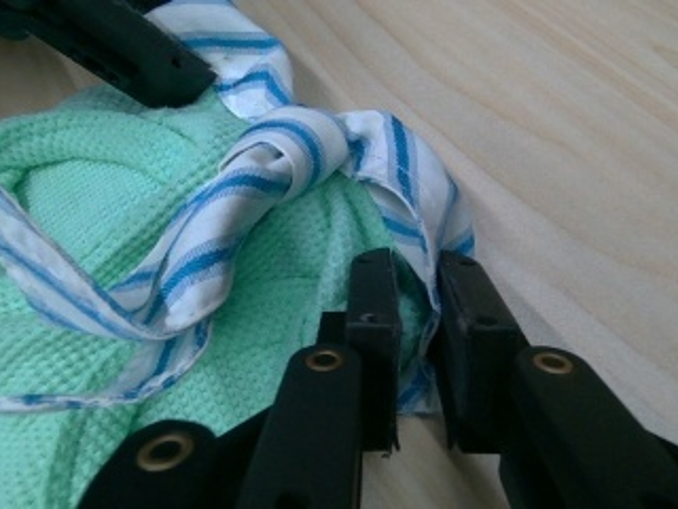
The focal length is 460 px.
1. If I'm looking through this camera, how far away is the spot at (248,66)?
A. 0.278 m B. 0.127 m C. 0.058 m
B
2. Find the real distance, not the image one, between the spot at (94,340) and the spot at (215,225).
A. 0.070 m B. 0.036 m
B
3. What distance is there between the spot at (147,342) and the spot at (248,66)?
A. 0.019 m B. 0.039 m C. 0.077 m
C
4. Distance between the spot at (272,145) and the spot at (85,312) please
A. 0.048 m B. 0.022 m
A
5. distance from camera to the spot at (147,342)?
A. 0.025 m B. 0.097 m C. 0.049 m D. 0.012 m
B
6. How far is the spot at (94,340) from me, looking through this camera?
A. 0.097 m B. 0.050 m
A
